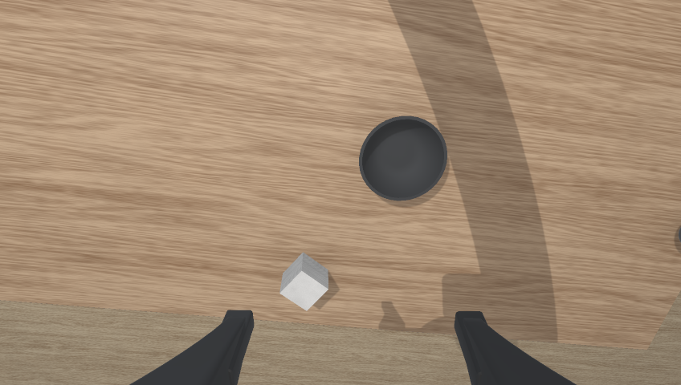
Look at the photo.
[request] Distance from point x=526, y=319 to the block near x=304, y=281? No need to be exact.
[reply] 281 millimeters
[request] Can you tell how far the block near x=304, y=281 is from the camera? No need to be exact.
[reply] 398 millimeters
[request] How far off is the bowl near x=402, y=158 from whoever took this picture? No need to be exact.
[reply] 385 millimeters
